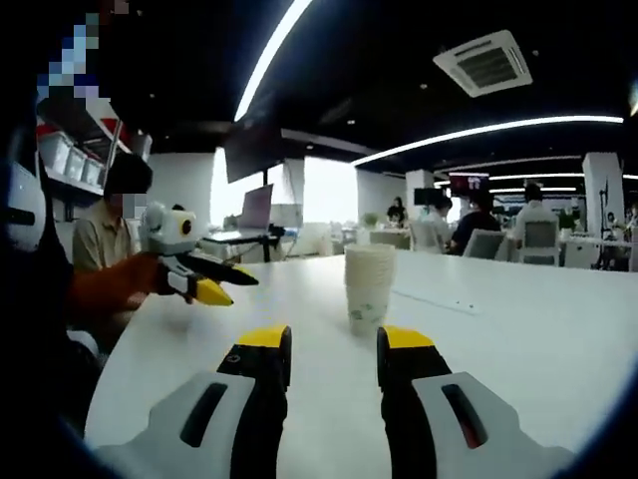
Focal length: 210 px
Find the distance between the spot at (366, 361) and the camera.
A: 5.5 cm
B: 11.2 cm
C: 22.7 cm
D: 2.7 cm
C: 22.7 cm
Identify whichever of the spot at (329, 402) and the spot at (224, 80) lies farther from the camera.
A: the spot at (329, 402)
B: the spot at (224, 80)
B: the spot at (224, 80)
What depth would a depth sensor at the camera report for the spot at (319, 222)?
A: 567.1 cm
B: 970.4 cm
A: 567.1 cm
How far is the spot at (451, 169) located from the spot at (224, 80)?
A: 1320.0 cm
B: 642.8 cm
C: 5566.3 cm
D: 2710.6 cm
B: 642.8 cm
